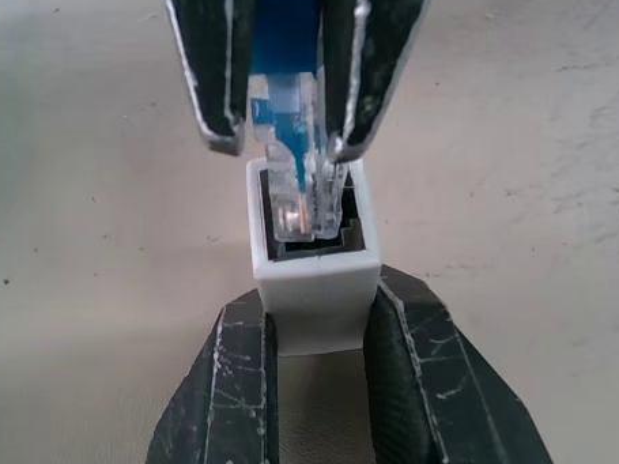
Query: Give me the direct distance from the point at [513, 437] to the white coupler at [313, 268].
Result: Around 1.3 in
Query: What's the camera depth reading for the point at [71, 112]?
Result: Around 5.4 in
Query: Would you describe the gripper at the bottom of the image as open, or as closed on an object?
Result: Closed on an object.
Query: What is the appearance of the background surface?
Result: Plain and pale, with small dark specks.
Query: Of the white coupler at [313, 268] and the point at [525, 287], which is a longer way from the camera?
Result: The point at [525, 287]
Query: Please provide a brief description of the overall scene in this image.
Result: Two dark, worn gripper fingers extend from the bottom of the image and hold a small white block with a rectangular opening. Another pair of dark jaws at the top holds a blue cable with a clear plastic connector, the tip of which is at or inside the opening. A plain, pale surface with small dark specks fills the background.
